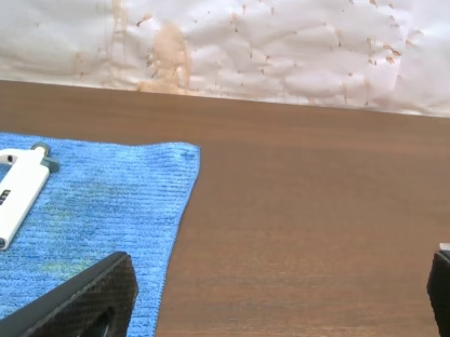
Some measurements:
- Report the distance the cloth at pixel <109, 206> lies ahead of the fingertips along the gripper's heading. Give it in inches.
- 7.9 inches
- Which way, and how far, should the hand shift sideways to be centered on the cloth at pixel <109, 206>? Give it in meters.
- left: 0.177 meters
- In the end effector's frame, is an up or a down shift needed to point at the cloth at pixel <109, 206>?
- down
